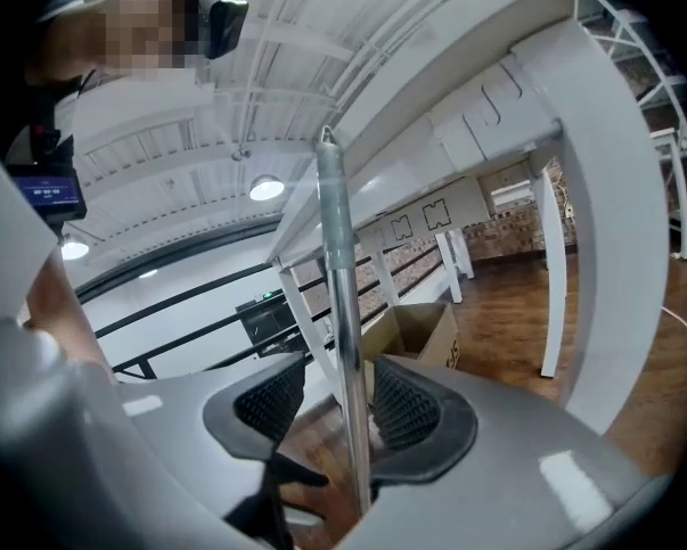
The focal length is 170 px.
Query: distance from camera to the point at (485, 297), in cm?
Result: 105.4 centimeters.
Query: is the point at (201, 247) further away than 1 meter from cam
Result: No.
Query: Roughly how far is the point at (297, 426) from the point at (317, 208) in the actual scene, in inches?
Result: 35.7 inches.
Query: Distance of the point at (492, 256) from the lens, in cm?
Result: 143.9 centimeters.
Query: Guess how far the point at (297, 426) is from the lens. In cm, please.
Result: 63.3 centimeters.
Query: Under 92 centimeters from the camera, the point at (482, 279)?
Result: No.
